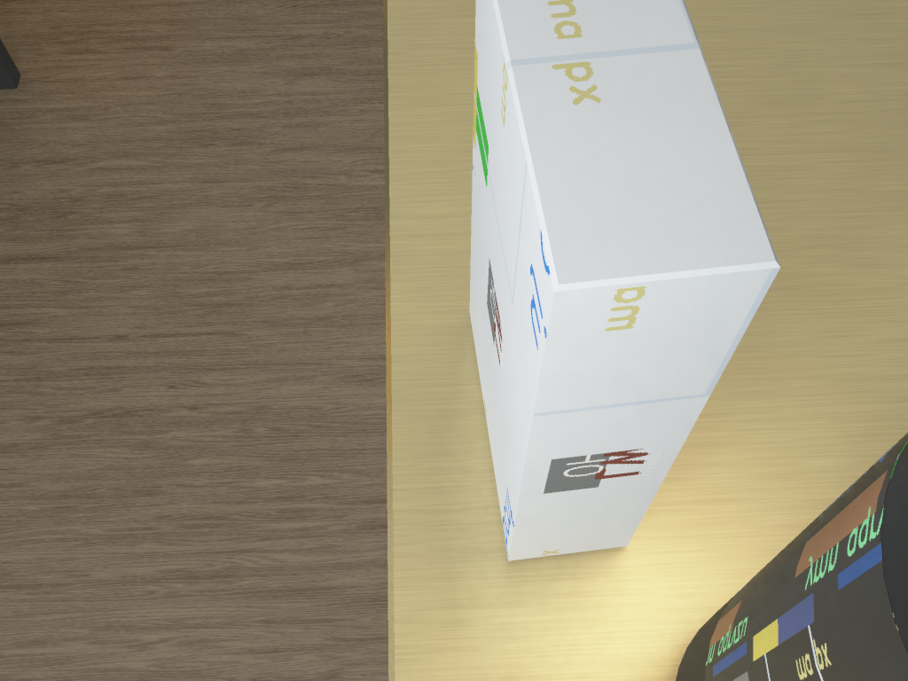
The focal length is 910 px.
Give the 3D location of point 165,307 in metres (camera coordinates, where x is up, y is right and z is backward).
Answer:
(0.048, -0.415, -1.313)

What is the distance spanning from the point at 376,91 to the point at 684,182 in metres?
1.42

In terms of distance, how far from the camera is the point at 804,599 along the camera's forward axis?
16.4 cm

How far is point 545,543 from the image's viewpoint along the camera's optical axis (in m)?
0.27

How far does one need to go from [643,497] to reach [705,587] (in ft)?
0.18

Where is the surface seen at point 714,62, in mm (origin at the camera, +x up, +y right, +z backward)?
(119, 111, -390)

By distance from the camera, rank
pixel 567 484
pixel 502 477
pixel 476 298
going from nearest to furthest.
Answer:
pixel 567 484 < pixel 502 477 < pixel 476 298

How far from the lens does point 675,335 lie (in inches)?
6.55

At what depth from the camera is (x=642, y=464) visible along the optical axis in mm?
223

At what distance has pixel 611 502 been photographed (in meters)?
0.25

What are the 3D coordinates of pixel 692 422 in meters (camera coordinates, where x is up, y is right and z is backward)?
(-0.018, 0.053, -0.204)

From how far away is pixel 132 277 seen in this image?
1.34m

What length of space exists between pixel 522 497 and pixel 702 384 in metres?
0.07

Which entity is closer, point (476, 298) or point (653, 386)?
point (653, 386)

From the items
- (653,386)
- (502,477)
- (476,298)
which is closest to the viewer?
(653,386)

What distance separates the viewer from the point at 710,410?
310mm

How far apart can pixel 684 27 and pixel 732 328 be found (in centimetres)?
6.0

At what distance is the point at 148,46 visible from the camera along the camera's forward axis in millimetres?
1571

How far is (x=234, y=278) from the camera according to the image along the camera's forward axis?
133.6 centimetres

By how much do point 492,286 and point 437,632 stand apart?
108mm

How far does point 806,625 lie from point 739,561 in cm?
12.7

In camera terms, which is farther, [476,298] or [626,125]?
[476,298]
